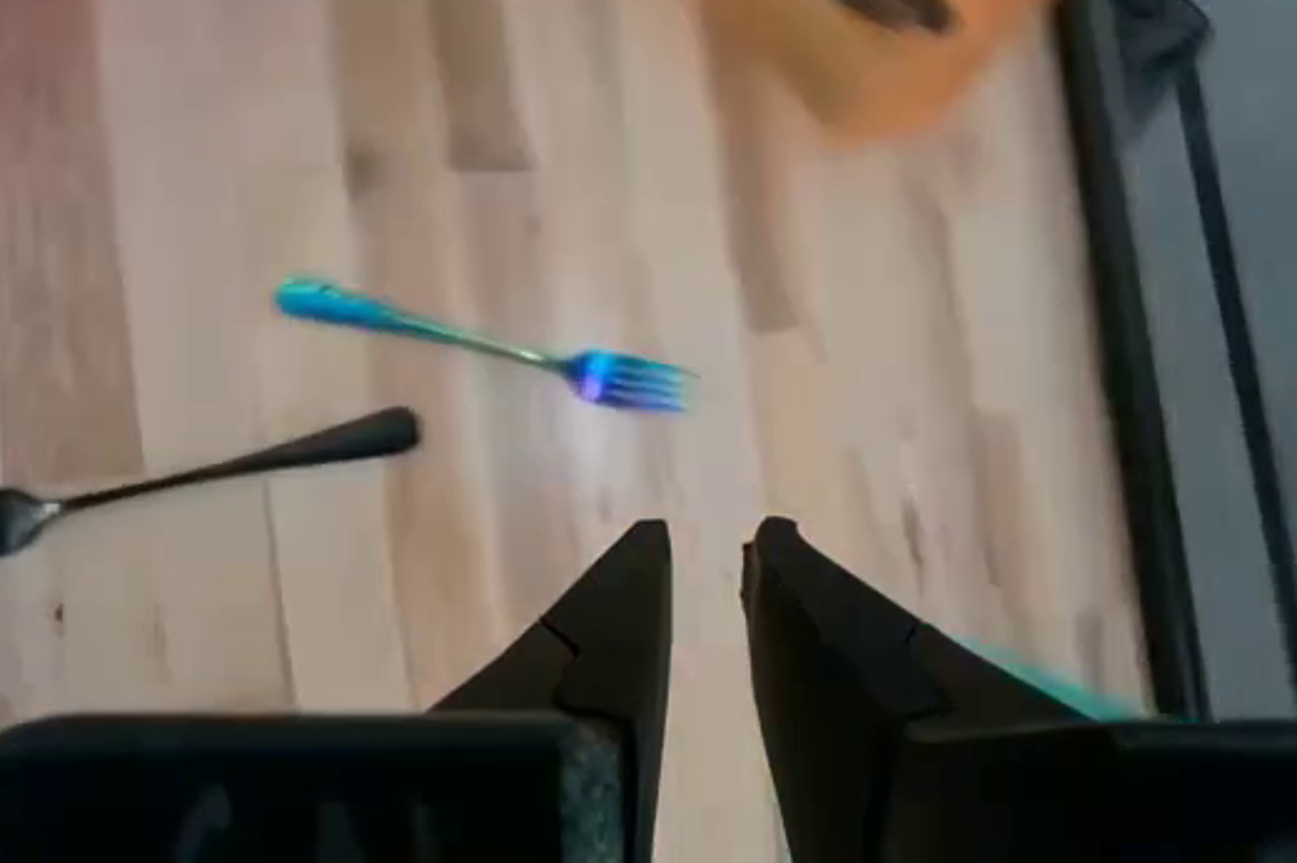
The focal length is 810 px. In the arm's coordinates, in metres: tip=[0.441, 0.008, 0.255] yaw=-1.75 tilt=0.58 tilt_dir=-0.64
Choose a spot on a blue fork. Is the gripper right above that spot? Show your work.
Blue fork: at (477, 342)
Spot straight below the gripper: (489, 545)
Offset right in the picture ≈ -0.008 m
Offset up in the picture ≈ 0.088 m
Picture right, in the arm's axes = (cos(yaw), sin(yaw)) = (cos(-1.75), sin(-1.75)) = (-0.178, -0.984)
Picture up, in the arm's axes = (-sin(yaw), cos(yaw)) = (0.984, -0.178)
Move = offset right × picture right + offset up × picture up = -0.008 × (-0.178, -0.984) + 0.088 × (0.984, -0.178) = (0.088, -0.008) m
New position = tip + move = (0.441, 0.008) + (0.088, -0.008) = (0.529, 0.000) m
Distance to move = √(0.088² + (-0.008)²) = 0.088 m
Lined up (within 0.02 m)? 0.088 ≥ 0.02, so no
